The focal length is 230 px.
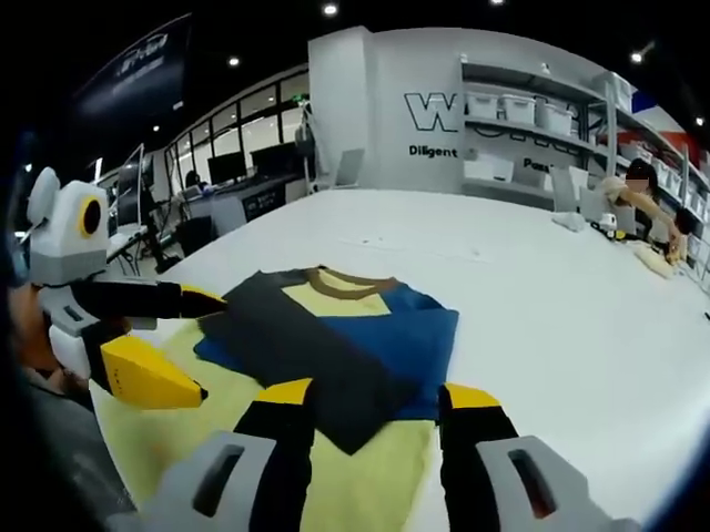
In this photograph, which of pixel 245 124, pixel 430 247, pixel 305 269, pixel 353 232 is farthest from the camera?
pixel 245 124

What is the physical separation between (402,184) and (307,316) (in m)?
2.533

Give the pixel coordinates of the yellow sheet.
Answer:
[166,432]

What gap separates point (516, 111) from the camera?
1.241 metres

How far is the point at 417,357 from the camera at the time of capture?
219 millimetres

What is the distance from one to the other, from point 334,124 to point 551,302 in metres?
2.579

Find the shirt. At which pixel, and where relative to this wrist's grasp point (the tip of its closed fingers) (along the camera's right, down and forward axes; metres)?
[333,344], offset (-0.048, 0.017, 0.118)

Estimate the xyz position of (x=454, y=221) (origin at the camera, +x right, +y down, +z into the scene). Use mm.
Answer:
(236, -154, 595)

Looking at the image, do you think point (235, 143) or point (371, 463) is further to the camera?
point (235, 143)

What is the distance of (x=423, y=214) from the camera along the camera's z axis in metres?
0.654

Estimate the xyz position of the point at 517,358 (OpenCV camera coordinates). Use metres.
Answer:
(0.165, 0.089, 0.209)

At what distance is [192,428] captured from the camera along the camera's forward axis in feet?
0.479

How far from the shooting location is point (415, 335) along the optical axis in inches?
9.66

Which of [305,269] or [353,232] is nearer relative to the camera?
[305,269]

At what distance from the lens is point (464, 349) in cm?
23.2

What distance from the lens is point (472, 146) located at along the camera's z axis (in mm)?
2018

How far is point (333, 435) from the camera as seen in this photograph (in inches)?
6.27

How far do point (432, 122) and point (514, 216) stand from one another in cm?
202.4

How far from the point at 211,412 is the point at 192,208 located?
2.850 meters

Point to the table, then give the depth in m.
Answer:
(555, 321), 0.244 m
